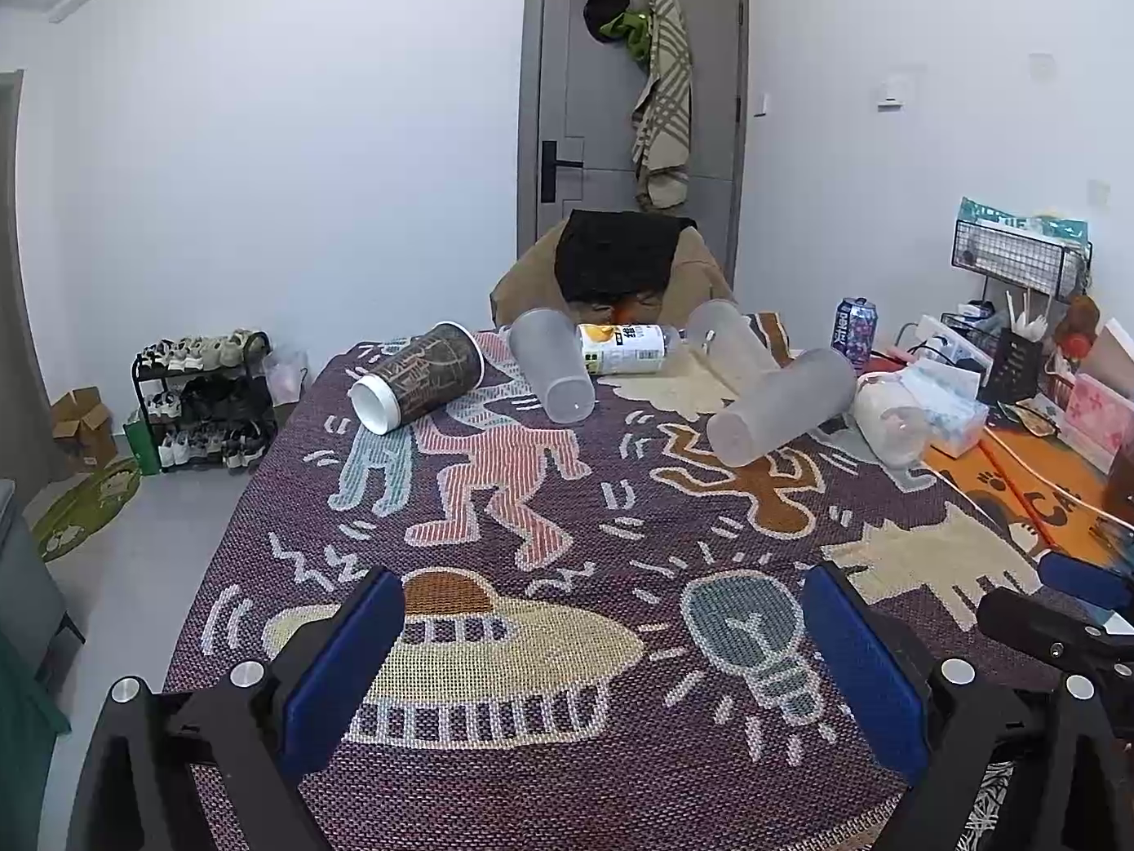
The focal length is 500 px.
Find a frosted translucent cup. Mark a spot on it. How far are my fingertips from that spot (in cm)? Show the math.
Where the fingertips would meet: pixel (600, 559), depth ≈ 13.1 cm
Frosted translucent cup: pixel (544, 338), depth ≈ 57.0 cm
Ahead = object depth - fingertip depth = 57.0 - 13.1 = 43.9 cm
Right of the fingertips ≈ -6.5 cm
Down from the fingertips ≈ -13.9 cm
Distance = √(ahead² + right² + down²) = √(43.9² + (-6.5)² + (-13.9)²) = 46.5 cm
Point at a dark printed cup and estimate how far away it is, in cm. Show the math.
Pixel: (440, 363)
Opposite edges: (400, 350), (433, 409)
Apparent size = √((433 - 400)² + (409 - 350)²) = 68 px
Actual size ≈ 7.1 cm
Distance = focal length · actual size / apparent size = 500 · 7.1 / 68 = 52.2 cm
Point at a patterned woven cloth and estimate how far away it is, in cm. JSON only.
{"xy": [603, 739], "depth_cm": 22.2}
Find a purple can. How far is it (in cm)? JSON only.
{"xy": [857, 316], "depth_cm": 65.6}
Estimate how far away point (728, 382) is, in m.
0.615
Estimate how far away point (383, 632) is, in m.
0.099
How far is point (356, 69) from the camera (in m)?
1.296
